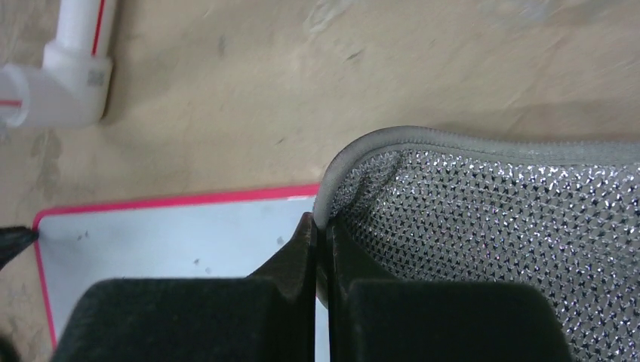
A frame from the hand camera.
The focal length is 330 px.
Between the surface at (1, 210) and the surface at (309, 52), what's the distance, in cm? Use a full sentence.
Measured point to point, the surface at (1, 210) and the surface at (309, 52) are 33.9 centimetres apart.

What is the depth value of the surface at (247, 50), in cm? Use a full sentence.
In camera coordinates, the surface at (247, 50) has a depth of 16.6 centimetres.

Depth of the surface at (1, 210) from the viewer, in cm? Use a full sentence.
Judging by eye, the surface at (1, 210) is 30.1 centimetres from the camera.

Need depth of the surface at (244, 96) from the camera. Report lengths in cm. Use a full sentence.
The z-distance from the camera to the surface at (244, 96) is 17.0 centimetres.

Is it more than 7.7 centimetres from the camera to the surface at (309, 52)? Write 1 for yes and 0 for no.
1

